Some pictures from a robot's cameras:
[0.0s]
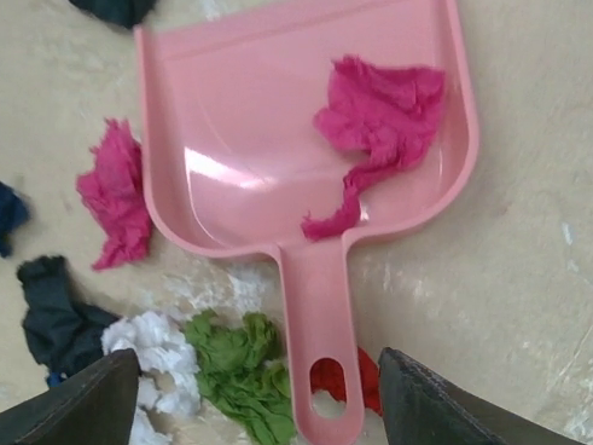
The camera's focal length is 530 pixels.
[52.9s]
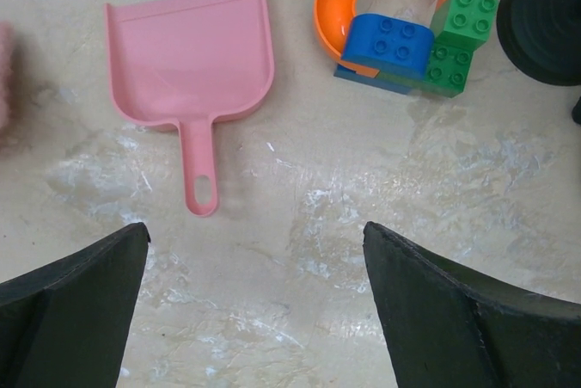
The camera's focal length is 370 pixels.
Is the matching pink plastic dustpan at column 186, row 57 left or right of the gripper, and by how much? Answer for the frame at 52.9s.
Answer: 0.060 m to the left
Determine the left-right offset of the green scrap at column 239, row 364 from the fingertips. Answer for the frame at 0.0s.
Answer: 0.007 m to the left
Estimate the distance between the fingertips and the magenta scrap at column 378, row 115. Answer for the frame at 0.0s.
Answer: 0.141 m
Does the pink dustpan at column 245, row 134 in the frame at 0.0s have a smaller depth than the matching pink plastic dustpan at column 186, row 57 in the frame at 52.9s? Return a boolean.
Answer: True
